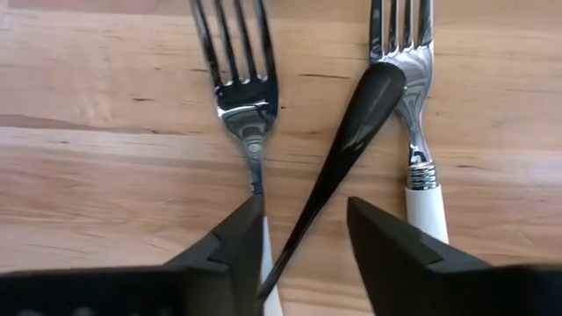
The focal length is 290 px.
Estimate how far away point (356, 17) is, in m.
0.107
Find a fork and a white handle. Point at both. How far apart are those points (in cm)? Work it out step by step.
Fork: at (408, 53), depth ≈ 10.4 cm
White handle: at (424, 200), depth ≈ 10.5 cm
Offset in the image plane ≈ 5.5 cm
Depth offset = 10.5 − 10.4 = 0.1 cm
Total distance = √(offset in the image plane² + depth offset²) = √(5.5² + 0.1²) = 5.5 cm
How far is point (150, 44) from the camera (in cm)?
11.0
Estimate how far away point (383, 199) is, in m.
0.117
